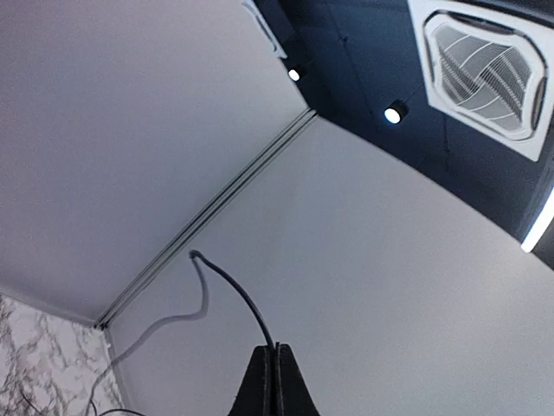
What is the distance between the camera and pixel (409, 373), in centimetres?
That's 42.7 cm.
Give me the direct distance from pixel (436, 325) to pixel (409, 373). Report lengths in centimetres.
Around 9.9 cm.
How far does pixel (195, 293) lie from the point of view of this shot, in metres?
The depth is 0.742 m.
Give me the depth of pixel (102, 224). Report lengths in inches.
Approximately 27.3 in.
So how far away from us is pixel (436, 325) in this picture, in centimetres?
Its depth is about 44.7 cm.
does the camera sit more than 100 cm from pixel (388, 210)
no
